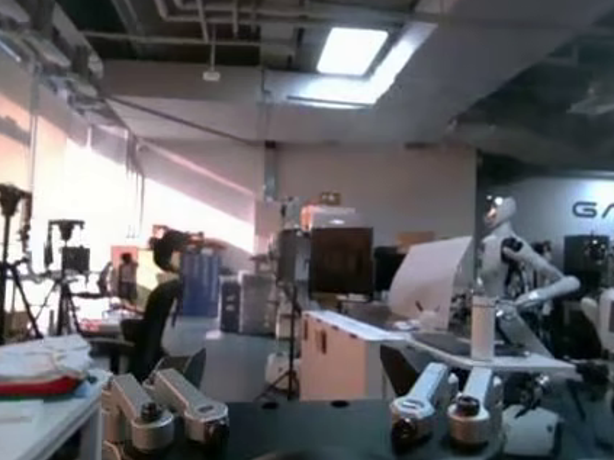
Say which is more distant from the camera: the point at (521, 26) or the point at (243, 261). point at (243, 261)
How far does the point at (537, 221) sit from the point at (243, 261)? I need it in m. 4.86
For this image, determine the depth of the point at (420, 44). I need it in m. 4.81
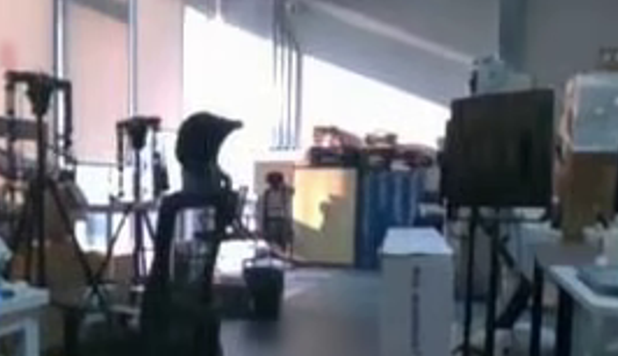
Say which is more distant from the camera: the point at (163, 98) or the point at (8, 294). point at (163, 98)
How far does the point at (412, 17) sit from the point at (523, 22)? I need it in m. 1.07
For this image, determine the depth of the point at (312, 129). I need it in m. 8.17
